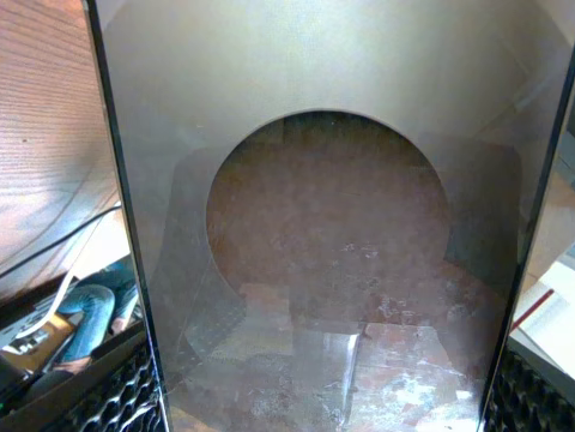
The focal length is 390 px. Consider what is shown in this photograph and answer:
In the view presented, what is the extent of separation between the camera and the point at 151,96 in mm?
67

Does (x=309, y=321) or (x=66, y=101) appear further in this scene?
(x=66, y=101)

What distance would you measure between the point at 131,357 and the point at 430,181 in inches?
2.77

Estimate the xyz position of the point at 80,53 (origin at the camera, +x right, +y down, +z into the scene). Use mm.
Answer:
(-146, -116, 291)

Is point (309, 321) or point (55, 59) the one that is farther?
point (55, 59)

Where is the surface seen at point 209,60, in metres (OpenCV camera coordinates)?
(-0.012, -0.025, 0.063)

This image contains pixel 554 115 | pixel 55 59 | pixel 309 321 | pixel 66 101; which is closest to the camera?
pixel 554 115

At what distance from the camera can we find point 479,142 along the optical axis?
0.207 ft

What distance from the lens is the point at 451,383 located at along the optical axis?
8.5 cm

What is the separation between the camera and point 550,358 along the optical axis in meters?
2.556

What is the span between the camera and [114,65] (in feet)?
0.215

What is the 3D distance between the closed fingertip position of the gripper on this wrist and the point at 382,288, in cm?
2.8

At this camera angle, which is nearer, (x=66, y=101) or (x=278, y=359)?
(x=278, y=359)

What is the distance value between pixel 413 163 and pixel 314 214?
20 millimetres

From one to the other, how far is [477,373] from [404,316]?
0.023 meters

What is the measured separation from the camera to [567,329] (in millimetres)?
2492

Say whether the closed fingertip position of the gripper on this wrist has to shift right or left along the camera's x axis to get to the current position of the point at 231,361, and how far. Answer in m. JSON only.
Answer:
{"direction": "left", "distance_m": 0.021}

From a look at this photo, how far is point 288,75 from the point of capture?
2.47 inches

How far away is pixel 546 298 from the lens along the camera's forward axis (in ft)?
8.805

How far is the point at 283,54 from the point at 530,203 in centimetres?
5.0

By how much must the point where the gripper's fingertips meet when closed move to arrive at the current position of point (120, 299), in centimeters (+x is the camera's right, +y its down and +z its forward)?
(-79.6, 36.2, 183.2)

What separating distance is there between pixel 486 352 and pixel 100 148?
1.411ft

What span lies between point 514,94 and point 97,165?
1.513 ft

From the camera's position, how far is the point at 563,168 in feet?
2.797

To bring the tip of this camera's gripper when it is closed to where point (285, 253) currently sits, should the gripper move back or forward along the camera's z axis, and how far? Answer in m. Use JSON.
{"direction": "back", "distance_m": 0.018}

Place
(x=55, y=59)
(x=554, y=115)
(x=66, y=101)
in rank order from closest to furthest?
(x=554, y=115)
(x=55, y=59)
(x=66, y=101)

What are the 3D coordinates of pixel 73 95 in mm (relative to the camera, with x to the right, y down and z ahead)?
(-167, -95, 322)
